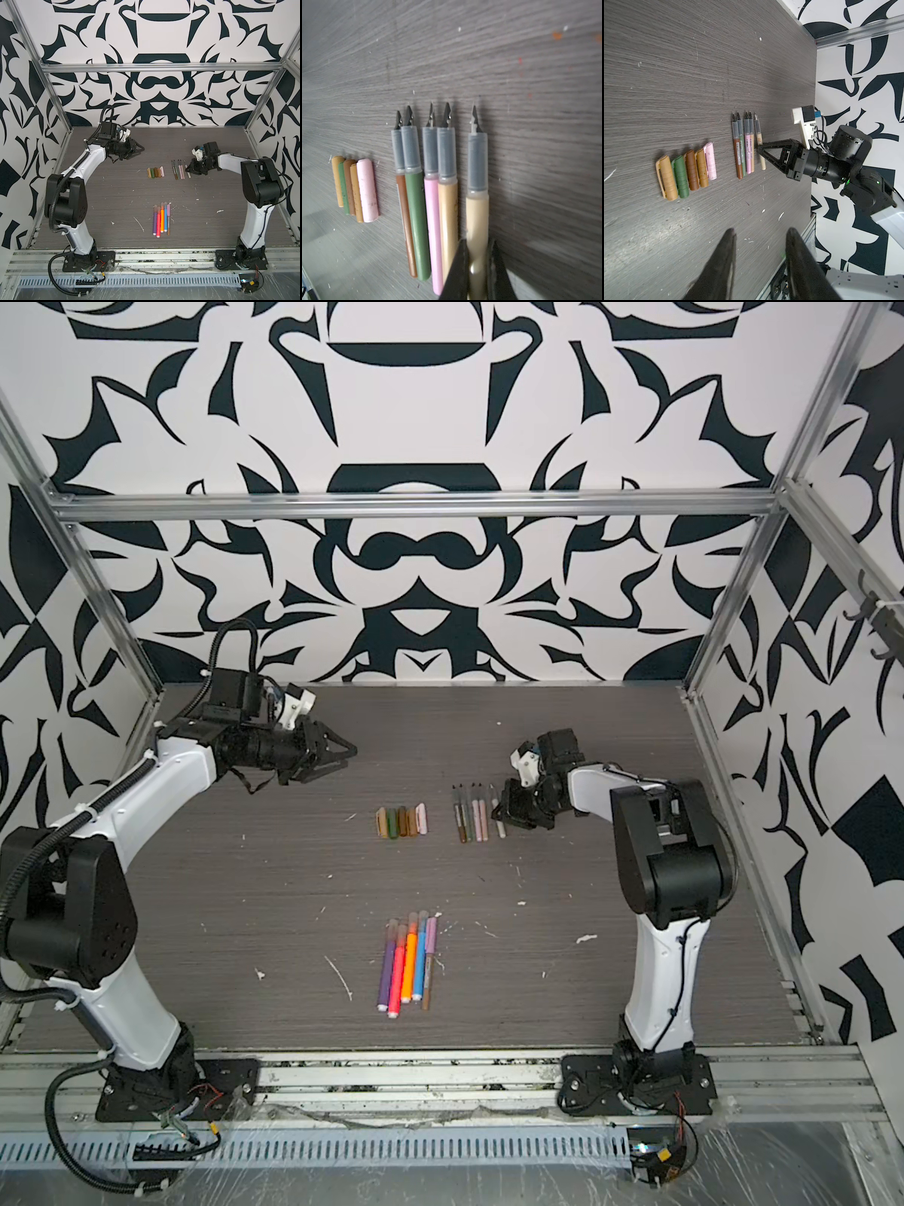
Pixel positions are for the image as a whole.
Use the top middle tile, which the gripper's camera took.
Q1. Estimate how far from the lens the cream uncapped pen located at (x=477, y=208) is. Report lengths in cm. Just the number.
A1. 8.1

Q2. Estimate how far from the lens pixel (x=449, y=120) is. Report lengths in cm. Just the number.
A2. 9.9

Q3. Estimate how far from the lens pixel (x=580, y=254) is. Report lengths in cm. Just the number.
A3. 6.3

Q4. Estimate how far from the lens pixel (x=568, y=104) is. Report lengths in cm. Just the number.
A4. 6.0

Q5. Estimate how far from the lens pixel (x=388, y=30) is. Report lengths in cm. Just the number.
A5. 13.3

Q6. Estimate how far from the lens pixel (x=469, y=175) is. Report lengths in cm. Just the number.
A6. 8.7

